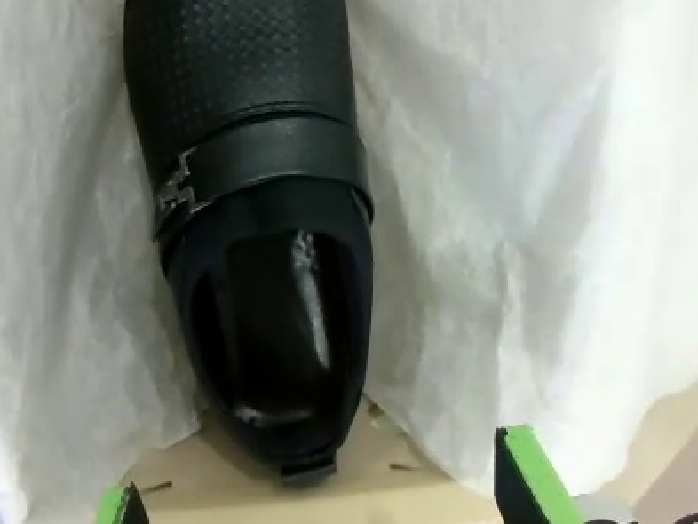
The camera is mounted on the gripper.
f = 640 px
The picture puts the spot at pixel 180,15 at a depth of 217 mm.
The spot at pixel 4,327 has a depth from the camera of 185 mm.
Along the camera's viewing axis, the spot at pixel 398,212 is 272 mm out.
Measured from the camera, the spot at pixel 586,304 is 221 mm away.
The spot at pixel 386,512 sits 246 mm from the camera.
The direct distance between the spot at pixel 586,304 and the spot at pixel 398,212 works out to 90 mm.
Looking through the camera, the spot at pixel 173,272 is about 223 mm away.
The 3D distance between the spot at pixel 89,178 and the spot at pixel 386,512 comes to 179 mm.
